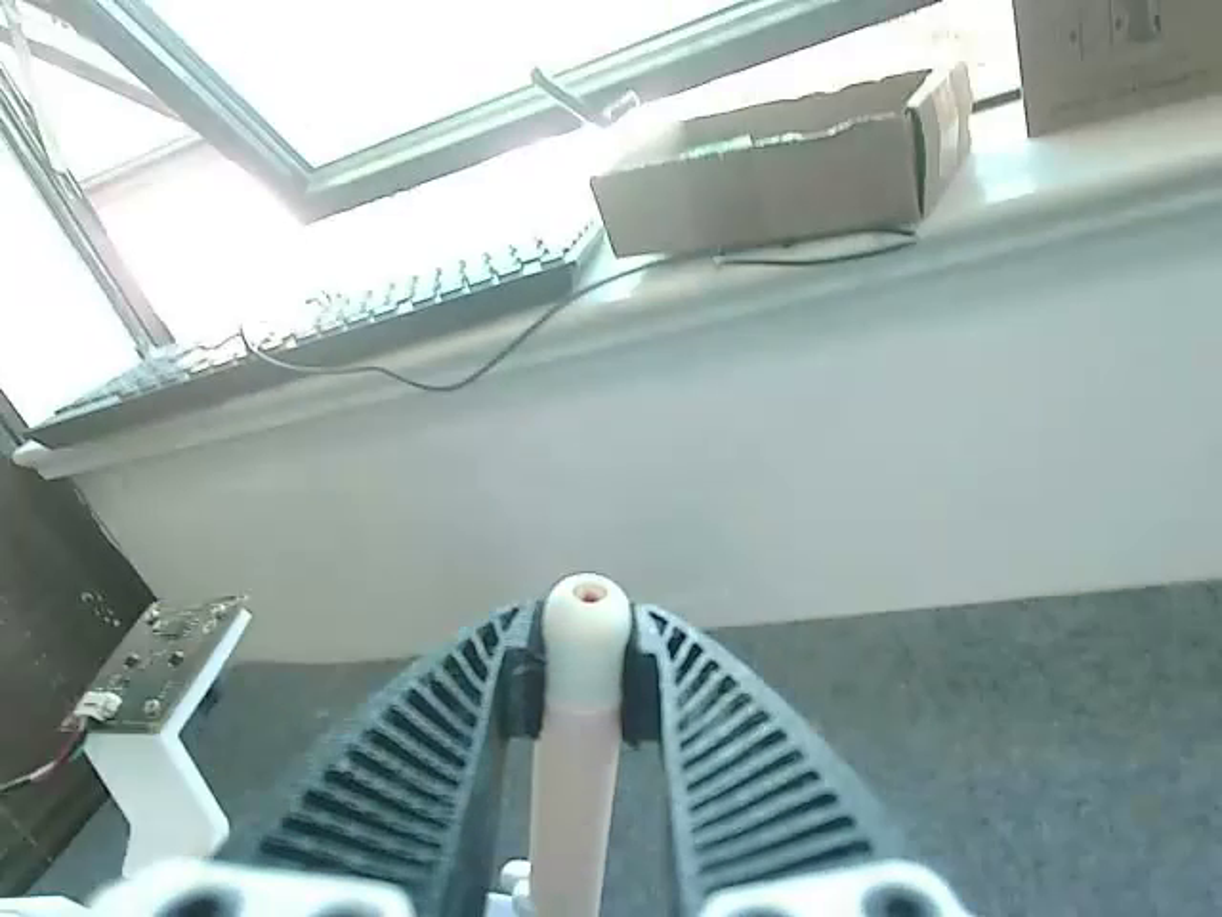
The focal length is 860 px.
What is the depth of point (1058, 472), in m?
0.504
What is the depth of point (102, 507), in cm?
72.6
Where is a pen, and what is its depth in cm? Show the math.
Position in the image: (577, 709)
Opposite edges: (537, 742), (619, 749)
Span in the image = sqrt((619 - 537)^2 + (749 - 742)^2) = 82 px
Physical span: about 1.2 cm
Distance from the camera = focal length * physical span / span in the image = 860 * 1.2 / 82 = 12.6 cm
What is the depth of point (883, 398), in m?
0.503
